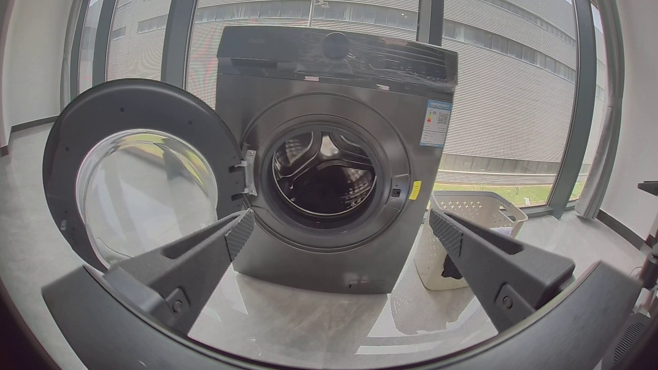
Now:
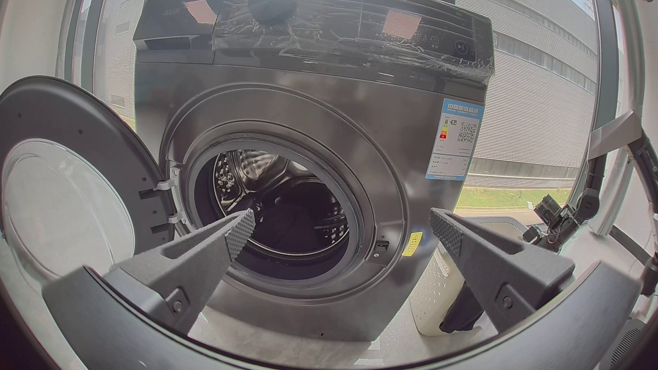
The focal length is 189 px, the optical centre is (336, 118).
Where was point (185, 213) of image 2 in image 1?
[254, 185]
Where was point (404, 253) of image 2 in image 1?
[410, 197]
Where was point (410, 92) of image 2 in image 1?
[410, 97]
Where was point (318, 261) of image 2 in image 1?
[351, 217]
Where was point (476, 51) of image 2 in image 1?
[447, 73]
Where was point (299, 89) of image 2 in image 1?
[351, 95]
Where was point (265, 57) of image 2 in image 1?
[331, 77]
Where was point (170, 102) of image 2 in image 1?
[255, 103]
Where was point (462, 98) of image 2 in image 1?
[439, 99]
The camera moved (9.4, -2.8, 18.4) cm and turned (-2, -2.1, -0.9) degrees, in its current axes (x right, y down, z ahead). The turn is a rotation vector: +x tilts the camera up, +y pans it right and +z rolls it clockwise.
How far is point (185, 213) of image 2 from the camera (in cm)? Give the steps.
Match in image 1: (254, 185)
Lens distortion: too large to triangulate
Depth: about 28.3 cm
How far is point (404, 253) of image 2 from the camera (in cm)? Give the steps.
Match in image 1: (410, 197)
Lens distortion: too large to triangulate
Depth: about 27.0 cm
